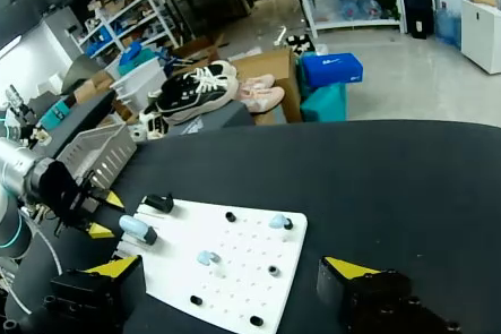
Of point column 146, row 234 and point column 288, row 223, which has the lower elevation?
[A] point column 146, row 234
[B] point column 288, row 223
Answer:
B
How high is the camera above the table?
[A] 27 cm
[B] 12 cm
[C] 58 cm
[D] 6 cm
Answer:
A
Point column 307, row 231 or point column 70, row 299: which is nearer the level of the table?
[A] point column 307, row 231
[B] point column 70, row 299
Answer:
A
